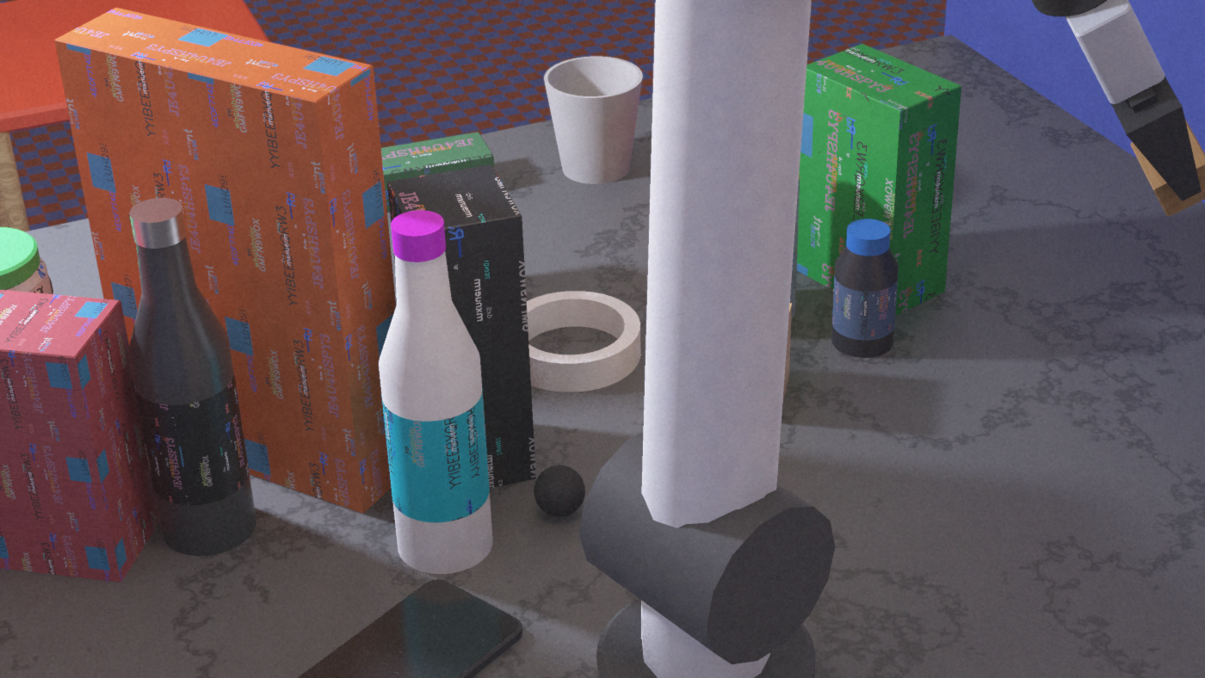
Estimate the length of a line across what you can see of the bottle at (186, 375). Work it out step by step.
True span ≈ 5.9 cm
Edges: (134, 384), (233, 368)
Span in pixels = √((233 - 134)² + (384 - 368)²) = 100 px
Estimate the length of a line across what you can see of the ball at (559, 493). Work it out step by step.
True span ≈ 3.2 cm
Edges: (559, 465), (559, 516)
Span in pixels = 516 - 465 = 51 px
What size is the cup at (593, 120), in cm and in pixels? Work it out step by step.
True span ≈ 11.0 cm
Edges: (593, 57), (593, 183)
Span in pixels = 183 - 57 = 126 px
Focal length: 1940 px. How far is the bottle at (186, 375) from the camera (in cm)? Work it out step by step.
Distance from the camera = focal length · true span / span in pixels = 1940 · 5.9 / 100 = 114.5 cm
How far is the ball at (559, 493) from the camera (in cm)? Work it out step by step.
Distance from the camera = focal length · true span / span in pixels = 1940 · 3.2 / 51 = 121.7 cm
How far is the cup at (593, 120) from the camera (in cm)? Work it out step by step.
Distance from the camera = focal length · true span / span in pixels = 1940 · 11.0 / 126 = 169.4 cm
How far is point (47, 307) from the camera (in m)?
1.158
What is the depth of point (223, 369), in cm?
116.7
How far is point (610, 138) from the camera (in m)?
1.602
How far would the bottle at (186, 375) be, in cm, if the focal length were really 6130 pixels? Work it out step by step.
Distance from the camera = focal length · true span / span in pixels = 6130 · 5.9 / 100 = 361.7 cm
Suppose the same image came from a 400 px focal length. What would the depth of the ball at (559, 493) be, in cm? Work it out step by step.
Distance from the camera = focal length · true span / span in pixels = 400 · 3.2 / 51 = 25.1 cm
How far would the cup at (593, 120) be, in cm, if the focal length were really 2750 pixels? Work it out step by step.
Distance from the camera = focal length · true span / span in pixels = 2750 · 11.0 / 126 = 240.1 cm
